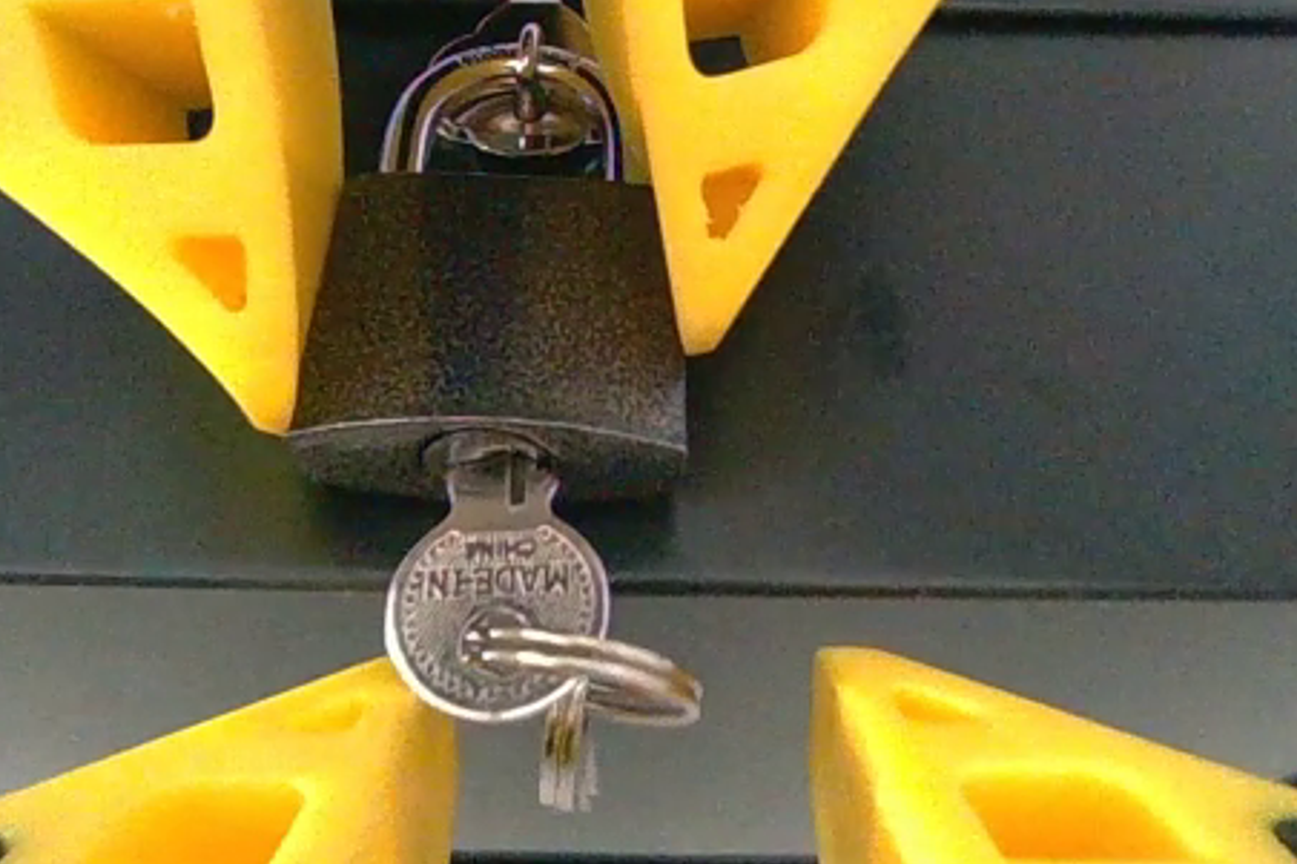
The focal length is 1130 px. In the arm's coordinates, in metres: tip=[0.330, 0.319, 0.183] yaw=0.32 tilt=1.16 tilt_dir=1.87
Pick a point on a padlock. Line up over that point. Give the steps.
Padlock: at (489, 328)
Going straight down, the gripper lands at: (630, 713)
Gap right in the picture ≈ -0.012 m
Gap up in the picture ≈ 0.023 m
Picture right, in the arm's axes = (cos(yaw), sin(yaw)) = (cos(0.32), sin(0.32)) = (0.949, 0.315)
Picture up, in the arm's axes = (-sin(yaw), cos(yaw)) = (-0.315, 0.949)
Move = gap right * picture right + gap up * picture up = -0.012 * (0.949, 0.315) + 0.023 * (-0.315, 0.949) = (-0.019, 0.018) m
New position = tip + move = (0.330, 0.319) + (-0.019, 0.018) = (0.311, 0.337) m
Distance to move = sqrt((-0.019)^2 + 0.018^2) = 0.026 m
Lined up before moving (within 0.02 m)? 0.026 >= 0.02, so no
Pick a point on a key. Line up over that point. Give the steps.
Key: at (497, 601)
Going straight down, the gripper lands at: (630, 713)
Gap right in the picture ≈ -0.010 m
Gap up in the picture ≈ 0.003 m
Picture right, in the arm's axes = (cos(yaw), sin(yaw)) = (cos(0.32), sin(0.32)) = (0.949, 0.315)
Picture up, in the arm's axes = (-sin(yaw), cos(yaw)) = (-0.315, 0.949)
Move = gap right * picture right + gap up * picture up = -0.010 * (0.949, 0.315) + 0.003 * (-0.315, 0.949) = (-0.010, 0.000) m
New position = tip + move = (0.330, 0.319) + (-0.010, 0.000) = (0.320, 0.319) m
Distance to move = sqrt((-0.010)^2 + 0.000^2) = 0.010 m
Lined up before moving (within 0.02 m)? 0.010 < 0.02, so yes
